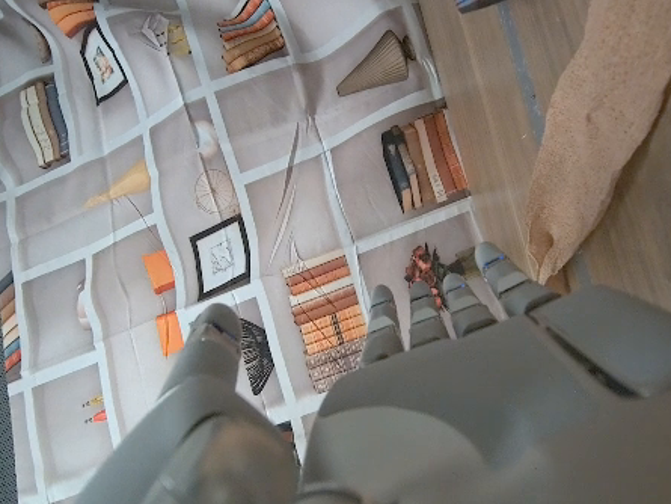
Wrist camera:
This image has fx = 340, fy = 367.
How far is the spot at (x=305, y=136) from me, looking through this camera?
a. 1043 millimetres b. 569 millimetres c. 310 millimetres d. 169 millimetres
b. 569 millimetres

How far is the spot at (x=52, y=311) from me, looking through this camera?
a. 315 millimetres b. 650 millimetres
b. 650 millimetres

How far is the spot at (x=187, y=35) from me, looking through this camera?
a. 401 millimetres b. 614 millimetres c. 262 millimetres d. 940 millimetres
b. 614 millimetres

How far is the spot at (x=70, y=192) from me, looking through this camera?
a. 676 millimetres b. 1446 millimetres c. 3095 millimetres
a. 676 millimetres

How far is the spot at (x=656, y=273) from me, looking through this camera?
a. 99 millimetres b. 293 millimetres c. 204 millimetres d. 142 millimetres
d. 142 millimetres

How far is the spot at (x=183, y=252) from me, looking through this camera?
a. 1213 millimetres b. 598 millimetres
b. 598 millimetres

